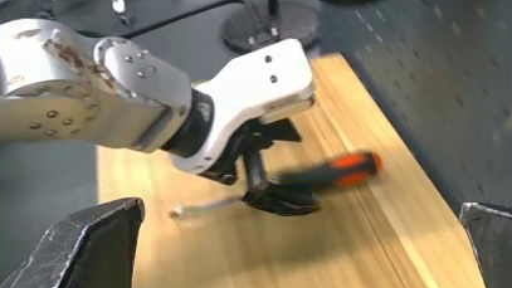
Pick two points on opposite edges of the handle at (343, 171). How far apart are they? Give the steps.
Physical size ~ 8.0 cm
Edges: (289, 185), (381, 162)
Size in pixels = sqrt((381 - 289)**2 + (185 - 162)**2) = 95 px
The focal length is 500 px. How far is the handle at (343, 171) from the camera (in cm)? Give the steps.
Distance from the camera = focal length * physical size / size in pixels = 500 * 8.0 / 95 = 42.1 cm
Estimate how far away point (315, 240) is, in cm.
37.7
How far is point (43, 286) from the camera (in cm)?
6.7
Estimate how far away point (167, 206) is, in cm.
41.6
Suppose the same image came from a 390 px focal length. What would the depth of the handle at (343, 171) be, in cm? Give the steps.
Distance from the camera = focal length * physical size / size in pixels = 390 * 8.0 / 95 = 32.8 cm
